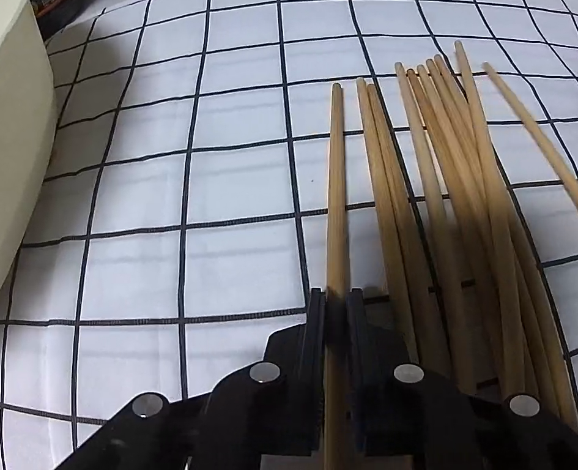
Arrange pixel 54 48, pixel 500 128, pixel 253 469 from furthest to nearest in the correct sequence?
pixel 54 48 → pixel 500 128 → pixel 253 469

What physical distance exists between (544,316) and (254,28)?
8.58 inches

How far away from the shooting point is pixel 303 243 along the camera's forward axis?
0.143m

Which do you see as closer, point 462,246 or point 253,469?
point 253,469

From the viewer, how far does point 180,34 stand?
0.209 metres

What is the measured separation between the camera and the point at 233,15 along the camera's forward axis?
0.210 metres

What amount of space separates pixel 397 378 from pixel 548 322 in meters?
0.084

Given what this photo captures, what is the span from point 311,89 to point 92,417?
0.179 meters

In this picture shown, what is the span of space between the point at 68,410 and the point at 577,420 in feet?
0.627

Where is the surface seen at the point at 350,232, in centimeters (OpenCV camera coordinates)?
(2.4, -0.1, 14.3)

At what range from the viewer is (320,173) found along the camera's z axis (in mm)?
157

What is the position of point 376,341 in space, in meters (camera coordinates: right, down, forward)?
(0.021, 0.027, 0.089)

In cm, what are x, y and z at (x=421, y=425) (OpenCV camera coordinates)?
(2.4, 3.7, 6.2)

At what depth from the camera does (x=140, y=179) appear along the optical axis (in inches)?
6.42

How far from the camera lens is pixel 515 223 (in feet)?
0.443

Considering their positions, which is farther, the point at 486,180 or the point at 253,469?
the point at 486,180

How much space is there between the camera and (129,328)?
0.132m

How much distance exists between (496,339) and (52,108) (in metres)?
0.234

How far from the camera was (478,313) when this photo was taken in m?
0.122

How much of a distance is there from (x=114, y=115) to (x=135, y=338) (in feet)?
0.404

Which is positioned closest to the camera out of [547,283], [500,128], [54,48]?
[547,283]

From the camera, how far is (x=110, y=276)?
143 mm

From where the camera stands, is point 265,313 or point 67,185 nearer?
point 265,313
